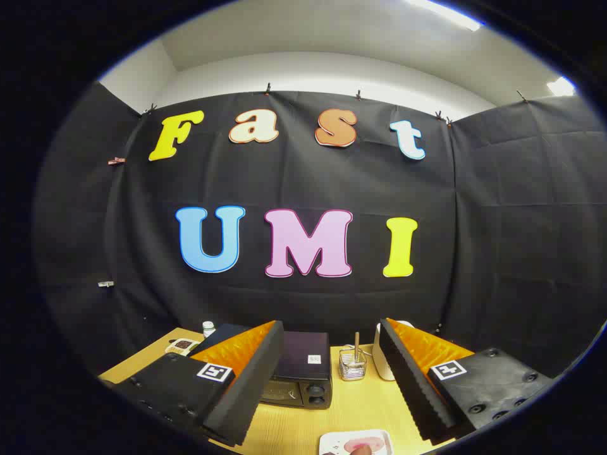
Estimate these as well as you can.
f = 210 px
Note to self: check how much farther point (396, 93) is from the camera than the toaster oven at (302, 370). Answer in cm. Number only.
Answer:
60.9
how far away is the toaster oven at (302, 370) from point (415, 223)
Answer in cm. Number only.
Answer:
83.3
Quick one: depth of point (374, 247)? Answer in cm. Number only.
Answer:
84.7
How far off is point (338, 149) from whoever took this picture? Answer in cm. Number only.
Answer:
87.2
